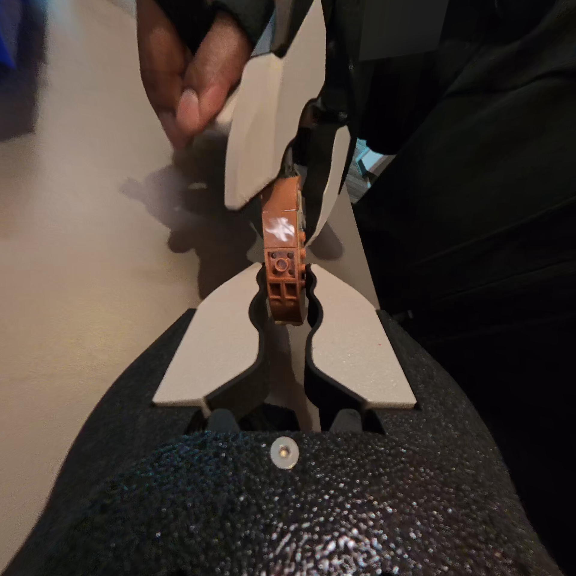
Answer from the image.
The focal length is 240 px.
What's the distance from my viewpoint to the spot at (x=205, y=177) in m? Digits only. 0.198
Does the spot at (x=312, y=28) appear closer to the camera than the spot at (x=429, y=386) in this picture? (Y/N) N
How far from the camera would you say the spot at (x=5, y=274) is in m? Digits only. 0.113
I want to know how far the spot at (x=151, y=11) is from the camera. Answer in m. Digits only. 0.103
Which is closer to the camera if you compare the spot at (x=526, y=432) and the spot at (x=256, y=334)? spot at (x=256, y=334)
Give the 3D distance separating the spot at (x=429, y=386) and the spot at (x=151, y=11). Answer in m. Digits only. 0.178
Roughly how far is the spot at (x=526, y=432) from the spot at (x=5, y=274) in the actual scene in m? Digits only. 0.330
